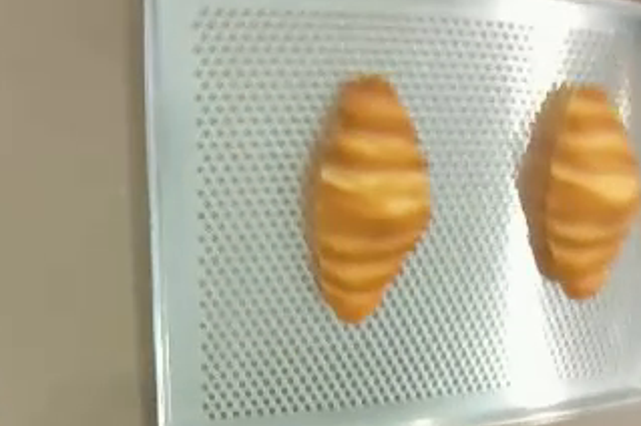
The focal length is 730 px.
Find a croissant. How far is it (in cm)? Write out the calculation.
Position in the image: (368, 175)
Edges: (368, 77), (368, 314)
Size in pixels = 314 - 77 = 237 px
Physical size ~ 14.1 cm
Depth = focal length * physical size / size in pixels = 730 * 14.1 / 237 = 43.4 cm
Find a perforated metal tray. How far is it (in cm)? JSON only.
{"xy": [475, 342], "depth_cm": 48.9}
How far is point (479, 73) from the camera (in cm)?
43.5
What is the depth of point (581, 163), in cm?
42.5
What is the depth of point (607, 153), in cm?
41.9
